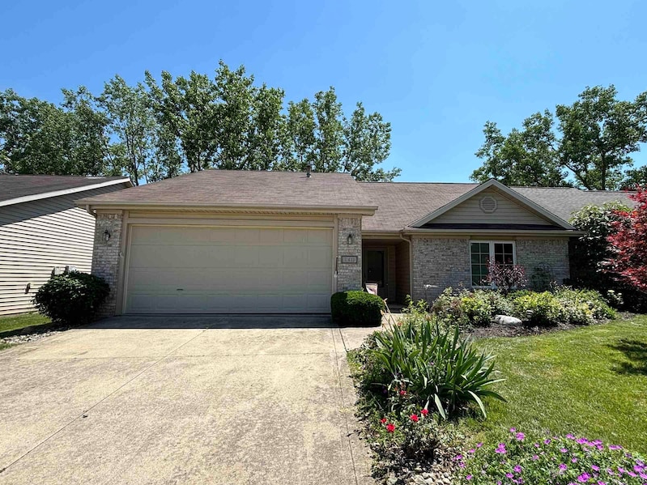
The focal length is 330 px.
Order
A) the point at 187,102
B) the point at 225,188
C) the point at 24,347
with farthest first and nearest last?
the point at 187,102, the point at 225,188, the point at 24,347

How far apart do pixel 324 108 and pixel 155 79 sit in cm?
1277

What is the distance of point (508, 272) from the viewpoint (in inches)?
396

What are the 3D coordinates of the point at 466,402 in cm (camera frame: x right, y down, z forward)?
(157, 174, 348)

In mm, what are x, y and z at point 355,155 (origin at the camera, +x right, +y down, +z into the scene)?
(2843, -7538, 28458)

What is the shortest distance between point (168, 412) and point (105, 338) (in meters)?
4.10

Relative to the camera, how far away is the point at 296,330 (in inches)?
287

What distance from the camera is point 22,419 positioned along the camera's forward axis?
11.4 ft

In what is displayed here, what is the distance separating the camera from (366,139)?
28.6 metres

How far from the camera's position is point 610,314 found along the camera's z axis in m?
8.14

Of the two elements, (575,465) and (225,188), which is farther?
(225,188)

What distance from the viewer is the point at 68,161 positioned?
26305mm

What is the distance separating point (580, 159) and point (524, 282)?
23012 millimetres

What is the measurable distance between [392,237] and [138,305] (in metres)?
8.22

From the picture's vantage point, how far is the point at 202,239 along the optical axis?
30.9 ft

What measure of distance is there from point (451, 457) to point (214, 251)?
8.04 m

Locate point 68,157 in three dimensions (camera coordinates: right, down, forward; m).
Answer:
(-19.29, -6.48, 26.27)

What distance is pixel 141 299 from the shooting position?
9245 mm

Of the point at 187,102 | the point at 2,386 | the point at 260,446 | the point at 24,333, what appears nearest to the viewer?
the point at 260,446

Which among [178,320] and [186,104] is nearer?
[178,320]

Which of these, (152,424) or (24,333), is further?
(24,333)

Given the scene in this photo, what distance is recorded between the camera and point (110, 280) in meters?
9.02

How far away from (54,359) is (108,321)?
3160 mm
